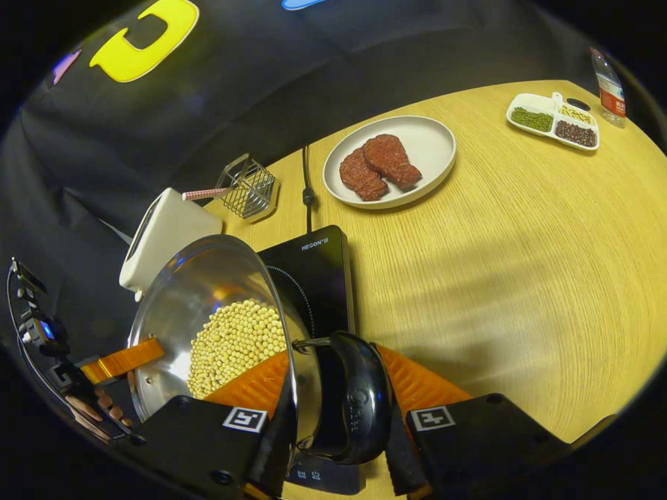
From where this photo was taken, how far away is the surface at (445, 171)? (in m) Answer in a sentence.

The camera is 0.257 metres from the surface at (445, 171).

I'm wondering how far the surface at (402, 378) is from the surface at (215, 213). (in m) Tell me briefly.

Looks like 0.606 metres.

Which one is less deep in the scene, the surface at (402, 378) or the surface at (215, 213)? Answer in a sentence.

Pretty sure it's the surface at (402, 378).

Distance of the surface at (365, 359) from the lens? (in m) Tell me briefly.

0.093 metres from the camera.

Range to the surface at (243, 347)? (in m) Answer in a sentence.

It's 0.193 metres away.

Say how far the surface at (445, 171) is from the surface at (243, 347). (in m) Tell me briefly.

approx 0.310 metres

